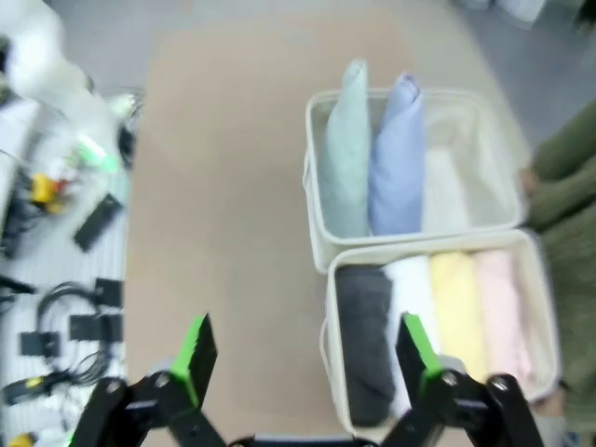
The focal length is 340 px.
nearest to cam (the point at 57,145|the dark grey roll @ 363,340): dark grey roll @ 363,340
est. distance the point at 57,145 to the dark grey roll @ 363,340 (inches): 36.1
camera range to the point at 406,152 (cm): 42.9
